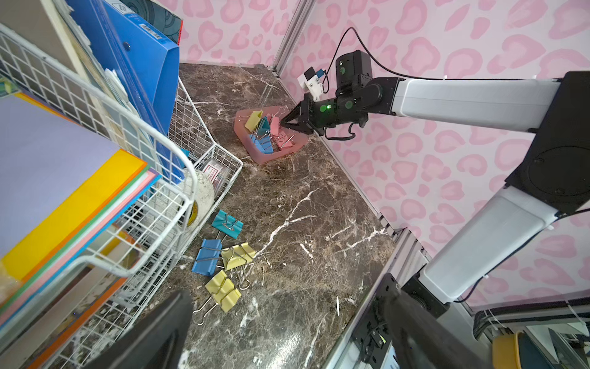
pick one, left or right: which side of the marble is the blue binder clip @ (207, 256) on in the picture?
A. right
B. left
B. left

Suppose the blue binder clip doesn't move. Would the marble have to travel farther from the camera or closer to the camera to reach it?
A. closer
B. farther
A. closer

